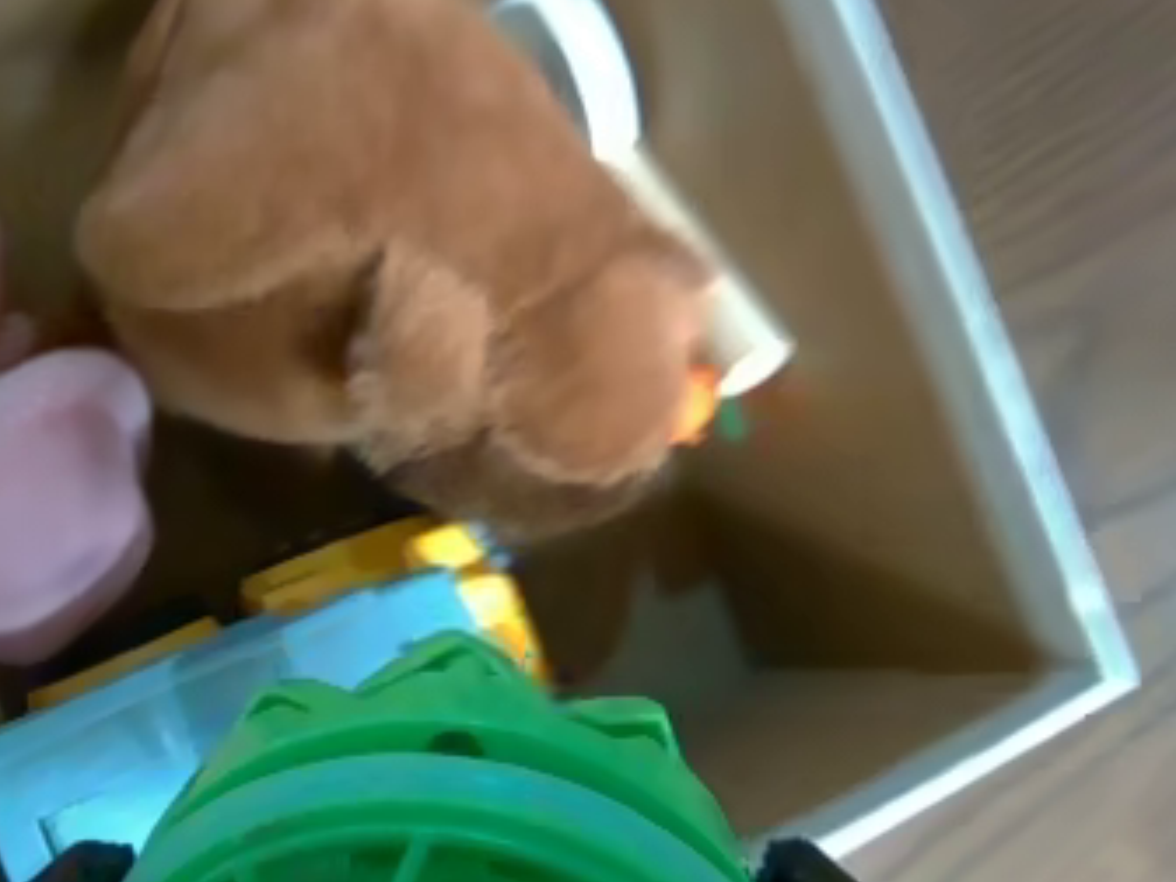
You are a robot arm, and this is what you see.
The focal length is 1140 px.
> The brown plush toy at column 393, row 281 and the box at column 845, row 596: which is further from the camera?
The box is the more distant one.
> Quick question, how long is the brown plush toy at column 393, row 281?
9.8 centimetres, roughly.
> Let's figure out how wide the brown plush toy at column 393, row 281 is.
It's about 6.9 centimetres across.
